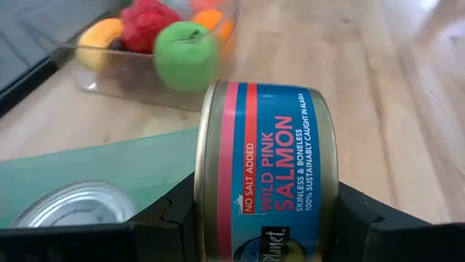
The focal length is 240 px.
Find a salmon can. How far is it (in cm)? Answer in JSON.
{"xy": [265, 190], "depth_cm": 7.5}
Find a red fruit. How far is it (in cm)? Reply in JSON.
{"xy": [149, 15], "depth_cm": 29.4}
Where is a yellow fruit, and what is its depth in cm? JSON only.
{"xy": [97, 37], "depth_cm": 34.5}
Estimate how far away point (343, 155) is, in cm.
27.7
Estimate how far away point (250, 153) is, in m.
0.077
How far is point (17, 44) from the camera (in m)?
0.376
